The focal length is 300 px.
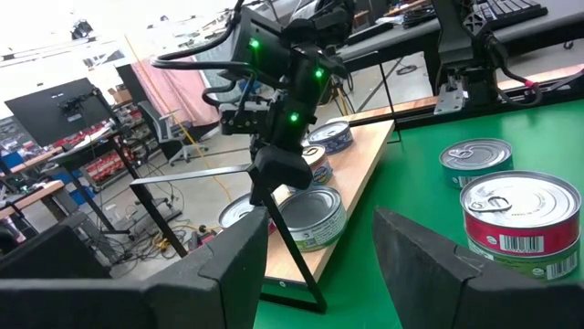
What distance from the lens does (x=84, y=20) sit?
14.381 feet

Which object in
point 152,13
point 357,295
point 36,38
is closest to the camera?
point 357,295

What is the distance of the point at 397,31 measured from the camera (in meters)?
0.954

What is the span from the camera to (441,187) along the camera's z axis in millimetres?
414

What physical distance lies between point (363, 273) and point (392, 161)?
0.257 metres

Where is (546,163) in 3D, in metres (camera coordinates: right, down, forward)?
(0.322, -0.005, 0.374)

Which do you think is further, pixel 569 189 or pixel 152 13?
pixel 152 13

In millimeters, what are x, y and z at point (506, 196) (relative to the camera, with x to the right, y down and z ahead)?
(194, 26, 267)

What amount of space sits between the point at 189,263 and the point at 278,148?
0.894 ft

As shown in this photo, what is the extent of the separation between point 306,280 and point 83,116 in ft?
9.999

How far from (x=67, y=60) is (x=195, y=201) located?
10.872ft

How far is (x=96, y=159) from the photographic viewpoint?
279.7 cm

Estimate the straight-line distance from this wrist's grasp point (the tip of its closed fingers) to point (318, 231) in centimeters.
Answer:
21.8

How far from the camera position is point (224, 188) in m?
3.041

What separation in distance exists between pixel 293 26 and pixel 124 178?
5.169m

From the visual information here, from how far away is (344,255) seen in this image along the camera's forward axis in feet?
1.211

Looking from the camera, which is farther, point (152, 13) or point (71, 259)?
point (152, 13)

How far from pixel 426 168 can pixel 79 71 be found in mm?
5499

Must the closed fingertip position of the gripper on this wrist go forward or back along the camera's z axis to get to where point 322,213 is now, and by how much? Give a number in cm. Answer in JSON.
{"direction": "forward", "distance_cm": 22.3}

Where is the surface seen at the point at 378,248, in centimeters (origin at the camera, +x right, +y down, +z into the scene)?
(2.8, 2.7, 10.0)

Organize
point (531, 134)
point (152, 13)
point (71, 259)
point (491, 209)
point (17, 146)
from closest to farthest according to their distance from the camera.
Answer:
point (491, 209)
point (531, 134)
point (71, 259)
point (17, 146)
point (152, 13)

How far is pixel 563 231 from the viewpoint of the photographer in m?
0.225

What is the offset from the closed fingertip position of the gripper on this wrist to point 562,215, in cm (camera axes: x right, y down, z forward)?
(19.9, 1.8, 11.8)

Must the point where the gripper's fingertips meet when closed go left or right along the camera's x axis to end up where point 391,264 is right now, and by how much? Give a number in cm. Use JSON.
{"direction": "right", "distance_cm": 1.9}

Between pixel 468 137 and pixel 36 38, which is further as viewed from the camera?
pixel 36 38

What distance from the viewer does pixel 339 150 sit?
0.538 meters

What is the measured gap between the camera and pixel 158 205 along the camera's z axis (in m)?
3.185
